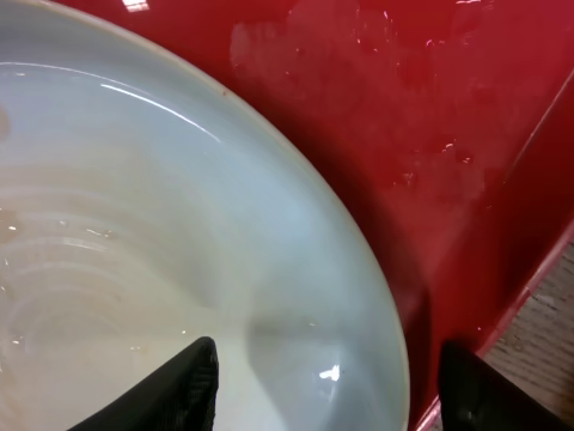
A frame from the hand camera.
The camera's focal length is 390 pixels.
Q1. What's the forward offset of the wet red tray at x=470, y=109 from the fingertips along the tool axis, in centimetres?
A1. ~2.3 cm.

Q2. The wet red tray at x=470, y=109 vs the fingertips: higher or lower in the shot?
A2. Higher.

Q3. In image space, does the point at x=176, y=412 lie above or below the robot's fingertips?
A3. Below.

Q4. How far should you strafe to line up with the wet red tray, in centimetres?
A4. Right: 3.4 cm.

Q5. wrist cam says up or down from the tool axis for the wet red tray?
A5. Up.

